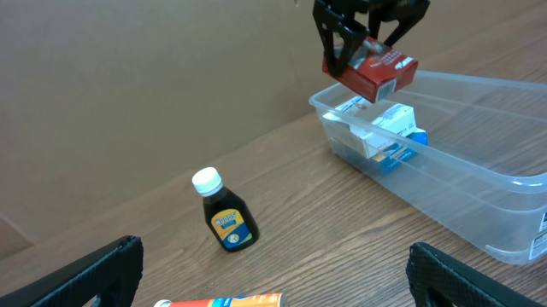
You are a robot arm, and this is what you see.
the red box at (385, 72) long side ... 7.3 cm.
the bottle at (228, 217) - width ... 4.8 cm.
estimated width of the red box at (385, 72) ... 4.9 cm.
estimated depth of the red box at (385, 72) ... 30.5 cm.
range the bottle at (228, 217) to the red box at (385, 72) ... 24.1 cm.
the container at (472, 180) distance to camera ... 20.7 cm.
